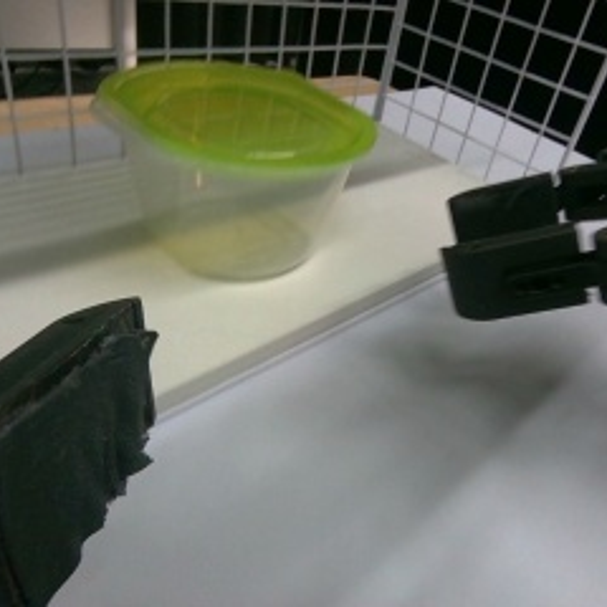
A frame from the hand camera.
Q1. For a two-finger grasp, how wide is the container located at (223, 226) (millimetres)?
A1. 95 mm.

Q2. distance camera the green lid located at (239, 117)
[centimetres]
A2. 25.0 cm.

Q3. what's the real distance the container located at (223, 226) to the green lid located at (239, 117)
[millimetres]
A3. 68 mm.

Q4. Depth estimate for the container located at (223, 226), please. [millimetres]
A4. 211 mm.

